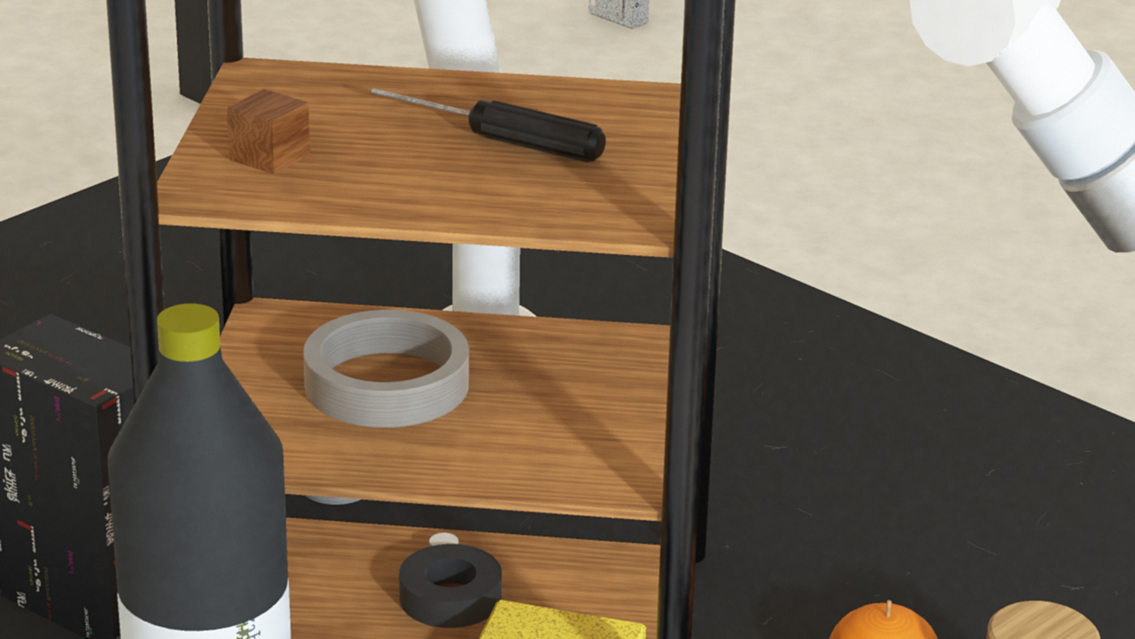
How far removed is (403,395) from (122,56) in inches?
10.82

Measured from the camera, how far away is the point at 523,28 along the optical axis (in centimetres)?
487.4

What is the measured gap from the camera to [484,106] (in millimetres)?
1428

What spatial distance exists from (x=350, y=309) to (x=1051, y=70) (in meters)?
0.453

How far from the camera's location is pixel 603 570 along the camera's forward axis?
163.6 cm

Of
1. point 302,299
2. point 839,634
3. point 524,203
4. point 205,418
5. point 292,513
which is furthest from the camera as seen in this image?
point 302,299

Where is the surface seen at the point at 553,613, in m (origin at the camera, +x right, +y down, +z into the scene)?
(-0.008, 0.174, 1.543)

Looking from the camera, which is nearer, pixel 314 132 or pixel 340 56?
pixel 314 132

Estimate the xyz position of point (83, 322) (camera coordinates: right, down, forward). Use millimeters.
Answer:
(-356, 2, 1915)

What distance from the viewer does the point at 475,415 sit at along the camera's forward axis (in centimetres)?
148.7

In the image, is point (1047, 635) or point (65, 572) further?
point (65, 572)

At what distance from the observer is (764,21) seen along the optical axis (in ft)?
16.173

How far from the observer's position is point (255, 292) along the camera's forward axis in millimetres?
1961

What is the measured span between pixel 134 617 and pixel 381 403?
210 mm

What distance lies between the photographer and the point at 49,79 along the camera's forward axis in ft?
15.171

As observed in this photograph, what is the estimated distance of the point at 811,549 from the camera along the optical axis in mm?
1672

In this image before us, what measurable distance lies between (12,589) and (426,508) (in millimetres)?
274
